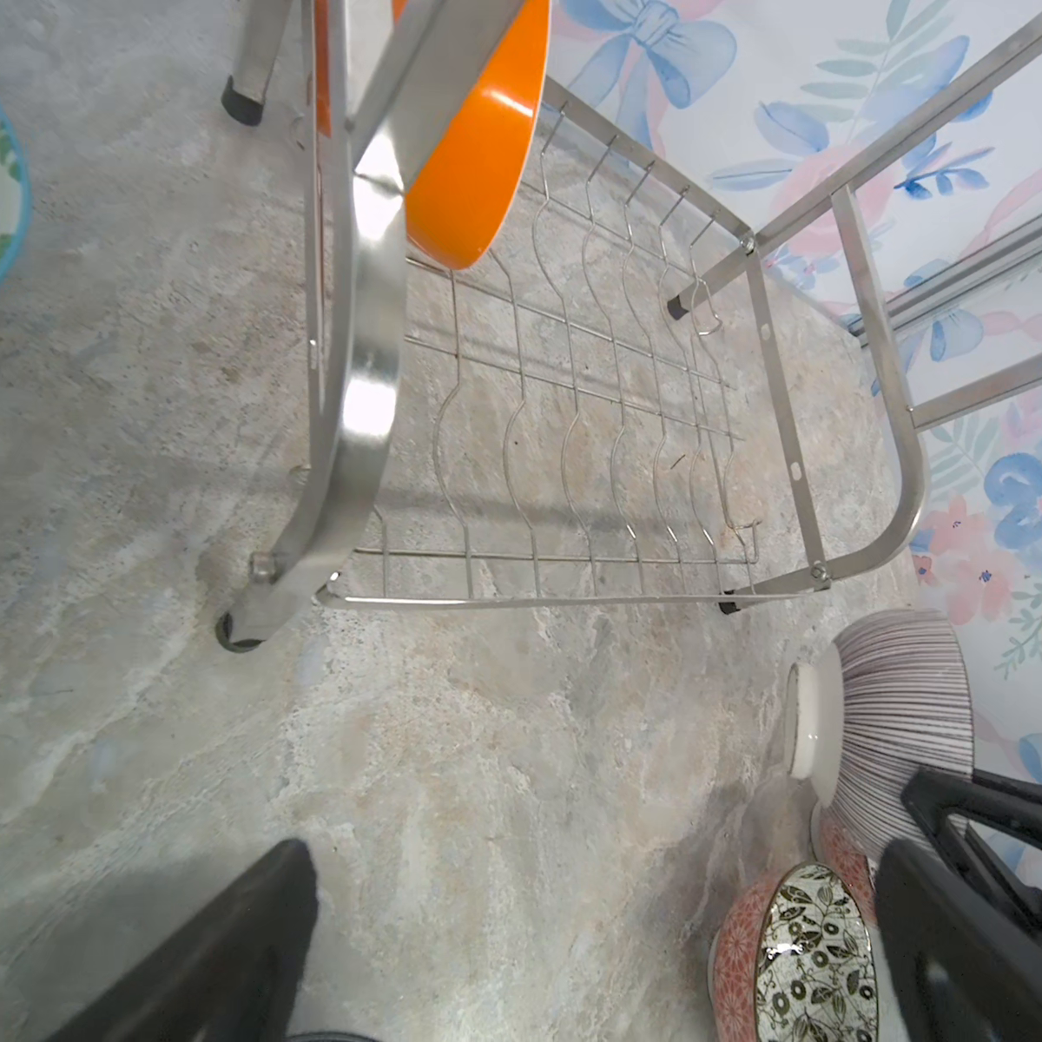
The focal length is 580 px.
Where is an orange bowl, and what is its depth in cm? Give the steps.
Location: (462, 193)
Edge pixels: (427, 254), (546, 60)
Size in pixels = sqrt((546 - 427)^2 + (254 - 60)^2) = 228 px
Real size ≈ 7.8 cm
Distance from the camera = focal length * real size / size in pixels = 580 * 7.8 / 228 = 19.8 cm
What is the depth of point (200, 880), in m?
0.19
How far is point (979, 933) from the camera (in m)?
0.07
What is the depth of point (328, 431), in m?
0.12
